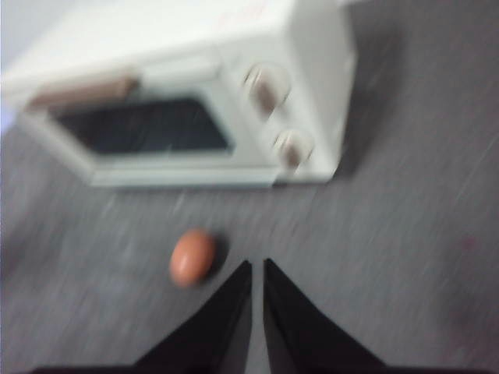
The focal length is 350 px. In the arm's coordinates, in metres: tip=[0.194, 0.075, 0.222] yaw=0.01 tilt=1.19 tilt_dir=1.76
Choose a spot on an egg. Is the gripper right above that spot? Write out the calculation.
Egg: pixel (192, 258)
Going straight down, the gripper lands: below the image
Error right in the image ≈ -0.134 m
Error up in the image ≈ 0.130 m
Image right, in the arm's axes = (cos(yaw), sin(yaw)) = (cos(0.01), sin(0.01)) = (1.000, 0.010)
Image up, in the arm's axes = (-sin(yaw), cos(yaw)) = (-0.010, 1.000)
Move = error right · image right + error up · image up = -0.134 · (1.000, 0.010) + 0.130 · (-0.010, 1.000) = (-0.135, 0.129) m
Goal = tip + move = (0.194, 0.075) + (-0.135, 0.129) = (0.059, 0.204) m
Length of the move = √((-0.135)² + 0.129²) = 0.187 m
Lined up (within 0.02 m)? 0.187 ≥ 0.02, so no
